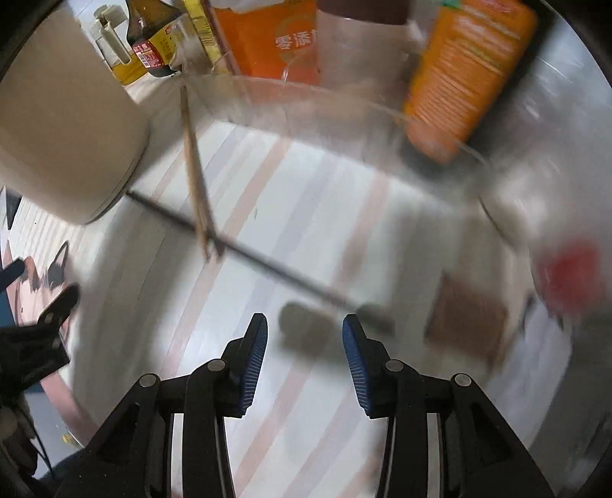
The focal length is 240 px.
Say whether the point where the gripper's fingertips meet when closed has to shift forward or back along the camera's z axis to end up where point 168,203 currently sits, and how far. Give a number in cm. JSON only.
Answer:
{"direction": "forward", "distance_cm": 3.4}

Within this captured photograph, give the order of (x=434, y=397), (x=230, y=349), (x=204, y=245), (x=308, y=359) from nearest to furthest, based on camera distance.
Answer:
(x=434, y=397) → (x=230, y=349) → (x=308, y=359) → (x=204, y=245)

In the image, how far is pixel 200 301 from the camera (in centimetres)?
14.2

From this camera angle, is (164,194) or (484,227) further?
(164,194)

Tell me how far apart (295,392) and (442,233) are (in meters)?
0.14

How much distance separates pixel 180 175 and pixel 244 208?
0.247 feet

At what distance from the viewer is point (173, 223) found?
6.21 inches

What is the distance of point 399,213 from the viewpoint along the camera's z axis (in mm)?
142

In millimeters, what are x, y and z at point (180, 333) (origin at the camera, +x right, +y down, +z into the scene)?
(-84, 49, 138)

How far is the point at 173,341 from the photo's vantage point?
0.450 ft

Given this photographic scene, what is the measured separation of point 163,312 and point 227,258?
0.06 metres

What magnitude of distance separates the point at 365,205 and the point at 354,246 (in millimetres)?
29

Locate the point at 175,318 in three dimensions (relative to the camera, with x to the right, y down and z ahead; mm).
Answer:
(-89, 39, 141)

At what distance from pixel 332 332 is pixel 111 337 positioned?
0.18 m

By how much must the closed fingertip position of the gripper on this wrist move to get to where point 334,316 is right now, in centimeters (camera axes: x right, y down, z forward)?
(1.6, -0.5, 0.4)

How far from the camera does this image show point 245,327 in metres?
0.14

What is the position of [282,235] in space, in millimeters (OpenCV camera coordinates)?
(-14, -16, 146)

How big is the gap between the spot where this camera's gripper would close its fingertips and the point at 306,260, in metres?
0.04

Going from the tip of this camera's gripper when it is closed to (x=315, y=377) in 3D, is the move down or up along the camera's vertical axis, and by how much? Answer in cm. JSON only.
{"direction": "down", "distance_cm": 3.1}

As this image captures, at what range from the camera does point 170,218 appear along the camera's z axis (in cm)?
15.9

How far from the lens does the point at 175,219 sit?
0.16m

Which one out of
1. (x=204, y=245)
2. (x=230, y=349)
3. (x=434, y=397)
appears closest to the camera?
(x=434, y=397)

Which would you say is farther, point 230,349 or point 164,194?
point 164,194

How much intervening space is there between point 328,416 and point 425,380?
0.252ft

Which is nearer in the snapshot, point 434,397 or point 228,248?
point 434,397

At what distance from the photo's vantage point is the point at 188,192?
0.535 feet

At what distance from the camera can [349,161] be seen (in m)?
0.15
